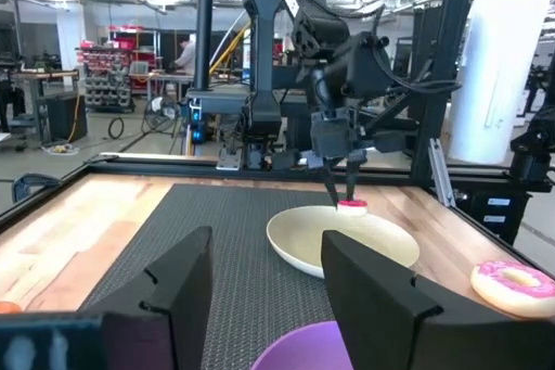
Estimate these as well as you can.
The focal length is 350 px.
(1) whats the distance gripper tips -> the cream donut at (515, 288)
Solution: 37.8 centimetres
